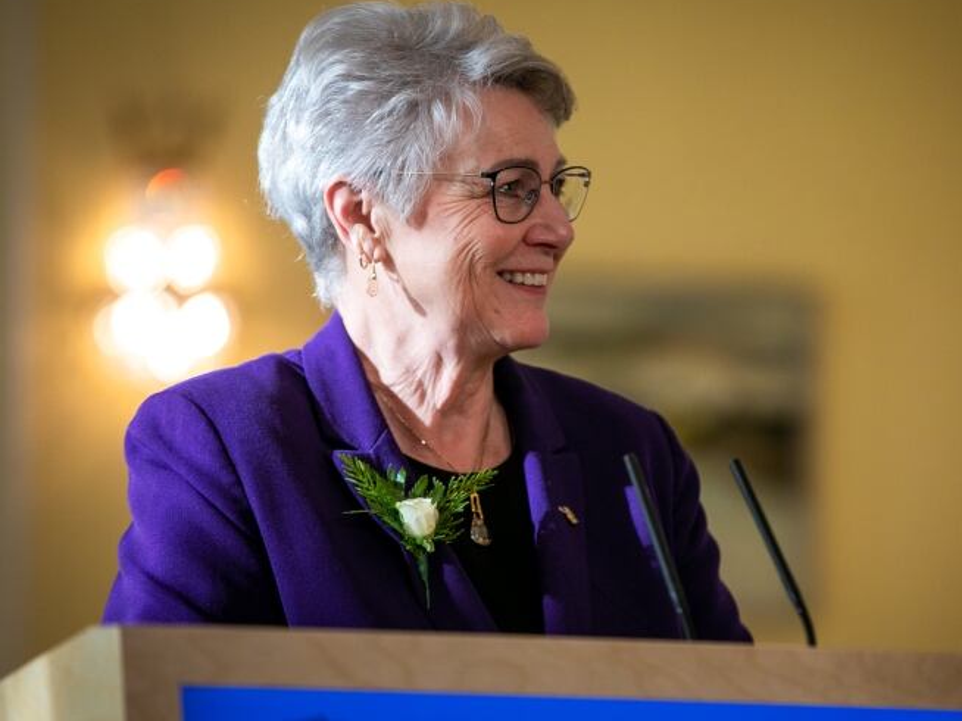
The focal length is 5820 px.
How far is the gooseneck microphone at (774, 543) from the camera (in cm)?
426.1
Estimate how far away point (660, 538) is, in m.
4.199
